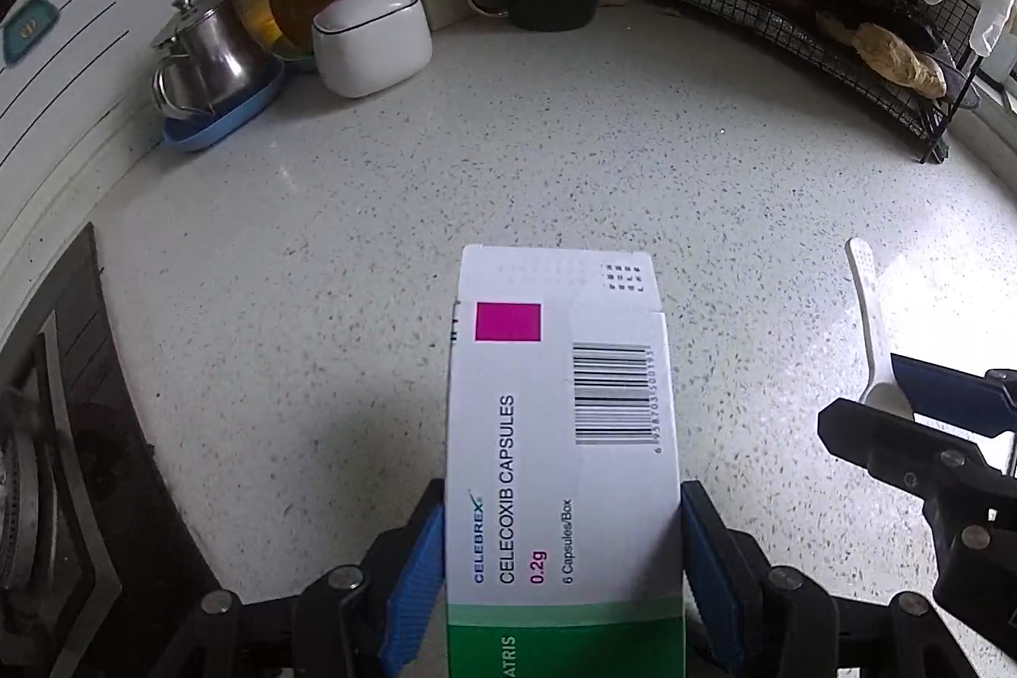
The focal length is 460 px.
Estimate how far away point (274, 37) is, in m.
0.29
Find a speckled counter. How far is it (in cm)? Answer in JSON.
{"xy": [571, 149], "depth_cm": 26.4}
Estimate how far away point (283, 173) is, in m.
0.26
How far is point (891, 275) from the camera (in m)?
0.24
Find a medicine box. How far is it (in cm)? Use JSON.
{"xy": [564, 487], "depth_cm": 10.1}
